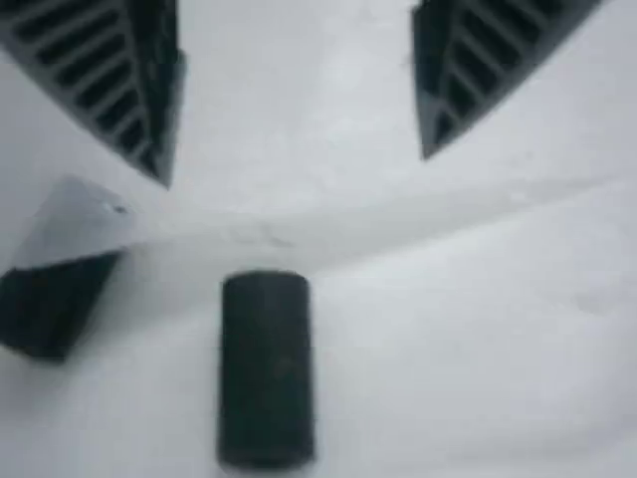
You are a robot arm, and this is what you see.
Taking depth into account, pixel (88, 69) and pixel (498, 62) are 0.062 m apart.
Taking depth into account, pixel (118, 63) and pixel (163, 100) are 0.013 m apart.
Taking depth into account, pixel (497, 27) and pixel (518, 79) are 0.009 m apart.
The camera depth at pixel (465, 82) is 0.074 m.
From the lens, pixel (497, 27) is about 0.064 m away.
In camera coordinates, pixel (518, 79) has a depth of 0.069 m.
The camera depth at pixel (118, 63) is 0.069 m.
